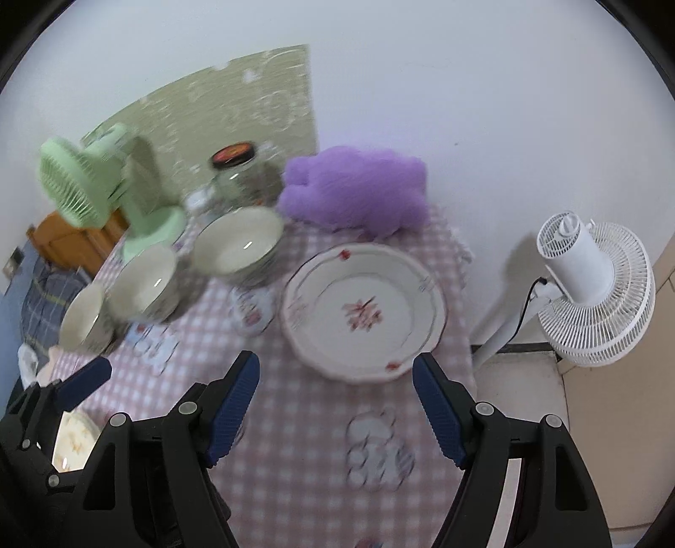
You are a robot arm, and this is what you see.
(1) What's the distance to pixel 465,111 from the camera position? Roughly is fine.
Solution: 30 cm
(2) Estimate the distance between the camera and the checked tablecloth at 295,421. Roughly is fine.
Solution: 23 cm
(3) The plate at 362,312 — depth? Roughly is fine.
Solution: 30 cm
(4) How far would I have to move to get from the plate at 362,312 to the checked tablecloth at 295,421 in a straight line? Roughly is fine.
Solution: 15 cm
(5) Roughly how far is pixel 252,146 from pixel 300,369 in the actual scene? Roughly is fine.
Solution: 30 cm
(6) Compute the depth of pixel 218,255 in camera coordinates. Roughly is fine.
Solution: 33 cm
